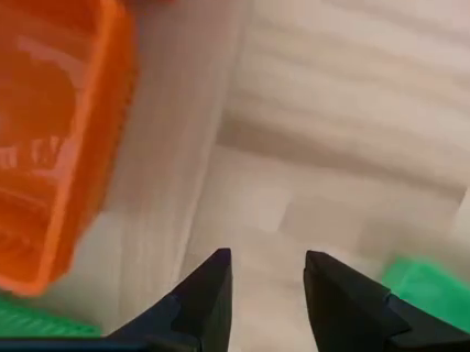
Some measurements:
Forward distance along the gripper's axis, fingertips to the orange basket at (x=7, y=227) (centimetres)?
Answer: 6 centimetres.
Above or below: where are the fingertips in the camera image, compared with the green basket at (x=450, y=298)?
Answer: The fingertips appear above the green basket at (x=450, y=298) in the camera image.
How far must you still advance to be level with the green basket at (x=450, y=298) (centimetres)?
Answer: About 18 centimetres along the axis.
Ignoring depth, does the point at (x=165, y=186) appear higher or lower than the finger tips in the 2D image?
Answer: The point at (x=165, y=186) is higher in the 2D image.
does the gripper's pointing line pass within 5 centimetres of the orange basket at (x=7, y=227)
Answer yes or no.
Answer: no
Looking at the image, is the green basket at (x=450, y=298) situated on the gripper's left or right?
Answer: Easy: right.
